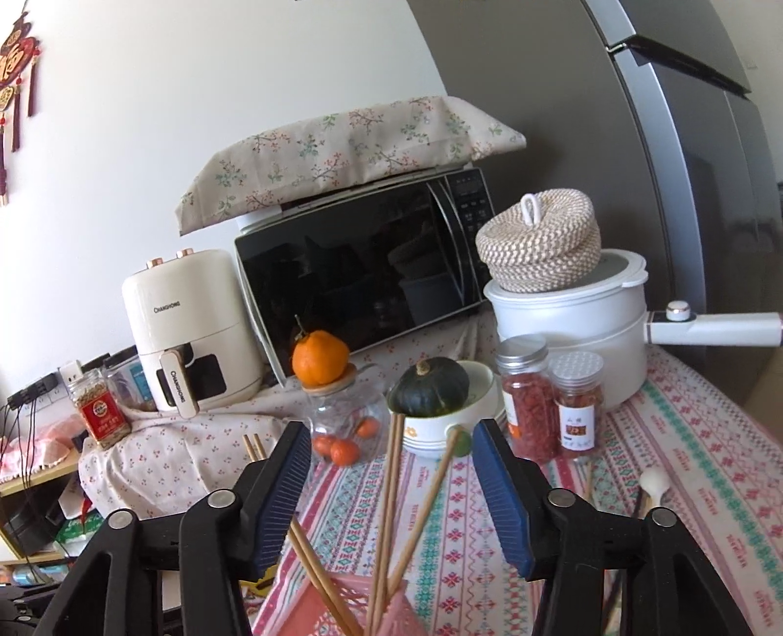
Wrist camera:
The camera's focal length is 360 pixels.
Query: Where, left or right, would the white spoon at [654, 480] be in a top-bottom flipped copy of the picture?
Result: right
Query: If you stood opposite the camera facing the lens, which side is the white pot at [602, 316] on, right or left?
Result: left
